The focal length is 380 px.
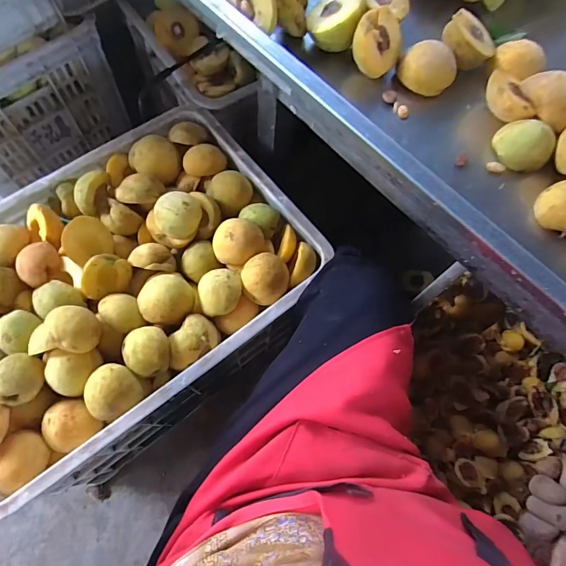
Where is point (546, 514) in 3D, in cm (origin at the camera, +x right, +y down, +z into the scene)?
(24.5, 21.7, 34.3)

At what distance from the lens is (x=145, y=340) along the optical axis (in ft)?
1.492

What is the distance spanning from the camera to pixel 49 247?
50.6 cm

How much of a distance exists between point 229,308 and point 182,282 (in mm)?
72

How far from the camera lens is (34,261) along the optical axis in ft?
1.634

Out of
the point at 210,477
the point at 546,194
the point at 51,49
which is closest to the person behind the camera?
the point at 210,477

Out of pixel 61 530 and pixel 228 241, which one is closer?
pixel 228 241

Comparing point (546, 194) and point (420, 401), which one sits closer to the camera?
point (546, 194)

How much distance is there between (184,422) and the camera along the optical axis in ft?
2.178

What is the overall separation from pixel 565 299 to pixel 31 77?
33.34 inches

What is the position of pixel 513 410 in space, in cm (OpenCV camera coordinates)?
(31.0, 17.3, 50.4)

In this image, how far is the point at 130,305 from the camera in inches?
19.38

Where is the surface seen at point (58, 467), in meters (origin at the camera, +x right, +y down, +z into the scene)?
(-0.255, 0.210, 0.410)

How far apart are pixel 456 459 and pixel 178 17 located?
805mm

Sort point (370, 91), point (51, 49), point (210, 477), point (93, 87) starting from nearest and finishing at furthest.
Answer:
point (210, 477) → point (370, 91) → point (51, 49) → point (93, 87)

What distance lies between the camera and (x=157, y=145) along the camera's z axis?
58.7 cm

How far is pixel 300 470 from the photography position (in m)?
0.313

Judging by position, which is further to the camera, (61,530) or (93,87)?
(93,87)

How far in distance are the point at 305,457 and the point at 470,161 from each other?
36.7cm

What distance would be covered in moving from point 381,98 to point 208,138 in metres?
0.270

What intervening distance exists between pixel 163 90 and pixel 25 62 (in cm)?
23.2

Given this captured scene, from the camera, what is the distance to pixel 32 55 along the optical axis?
2.145 feet

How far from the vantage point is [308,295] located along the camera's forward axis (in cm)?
48.4
